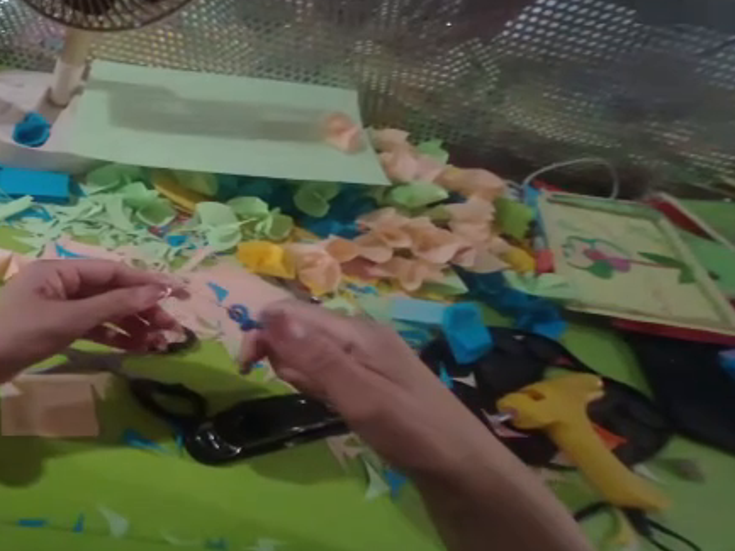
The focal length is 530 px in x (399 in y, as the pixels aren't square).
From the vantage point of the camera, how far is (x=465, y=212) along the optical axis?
2.053 ft

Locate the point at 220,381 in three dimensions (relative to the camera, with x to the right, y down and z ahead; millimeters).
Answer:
(-91, 100, 380)

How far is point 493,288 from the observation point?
2.041 ft

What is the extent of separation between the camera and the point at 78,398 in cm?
30.4

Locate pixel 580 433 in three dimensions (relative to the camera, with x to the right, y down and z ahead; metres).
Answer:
(0.129, 0.146, 0.503)

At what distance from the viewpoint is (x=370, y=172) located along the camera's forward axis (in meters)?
0.561

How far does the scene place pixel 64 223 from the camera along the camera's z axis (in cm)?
40.1

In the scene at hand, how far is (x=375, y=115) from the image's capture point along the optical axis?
677mm

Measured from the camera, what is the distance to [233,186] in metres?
0.526

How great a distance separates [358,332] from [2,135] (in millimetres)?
376

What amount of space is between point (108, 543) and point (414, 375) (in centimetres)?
19.6

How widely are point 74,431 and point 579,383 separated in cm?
40.6

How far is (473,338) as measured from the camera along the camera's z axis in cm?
52.4

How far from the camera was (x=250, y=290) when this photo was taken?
1.539 ft

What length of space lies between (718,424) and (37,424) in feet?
1.837

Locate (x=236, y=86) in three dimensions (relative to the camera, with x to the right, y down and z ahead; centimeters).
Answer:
(-12.2, -27.0, 58.6)

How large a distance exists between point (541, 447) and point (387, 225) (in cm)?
25.0
